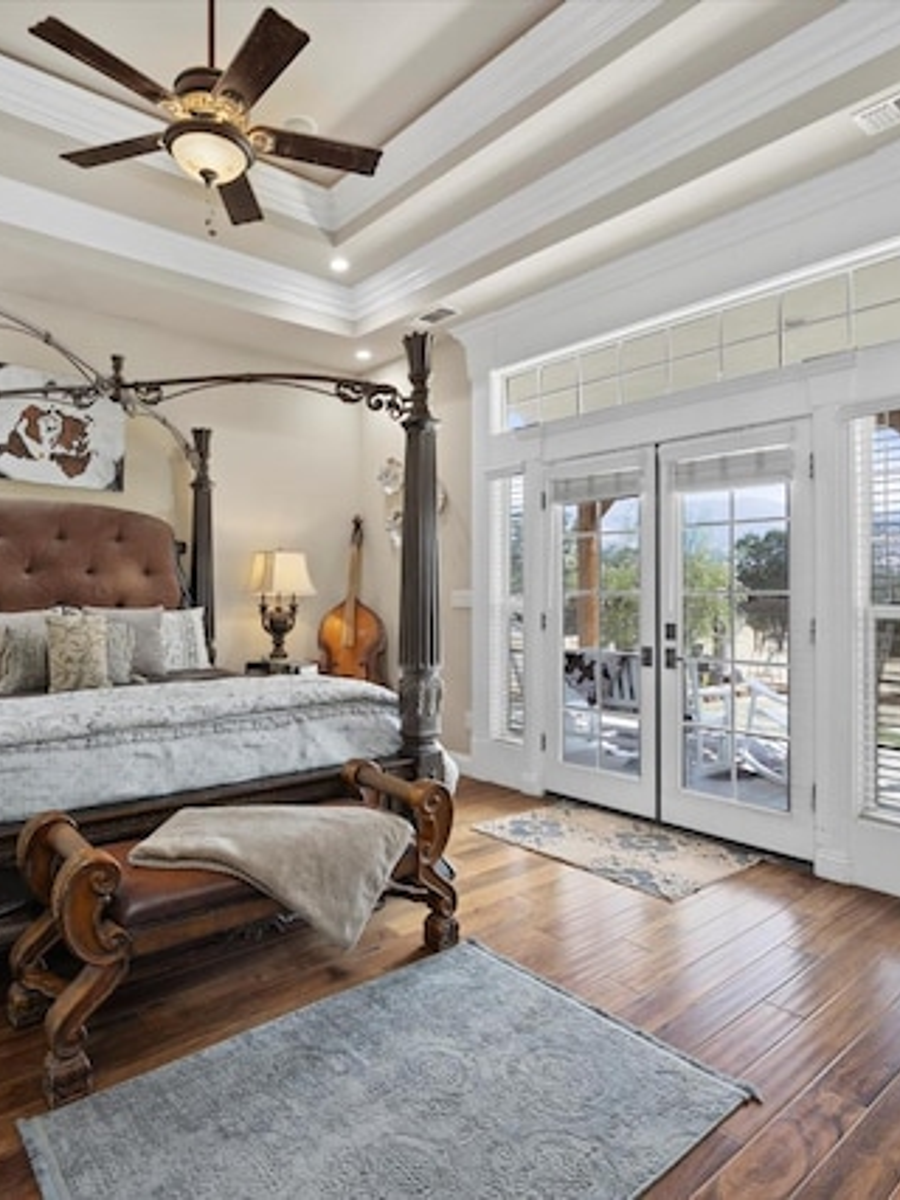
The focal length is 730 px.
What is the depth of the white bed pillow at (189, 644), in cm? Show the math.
Endpoints: (186, 608), (186, 670)
Real span ~ 35.0 cm
Span in the image = 670 - 608 = 62 px
Depth = focal length * real span / span in the image = 730 * 35.0 / 62 = 412.1 cm
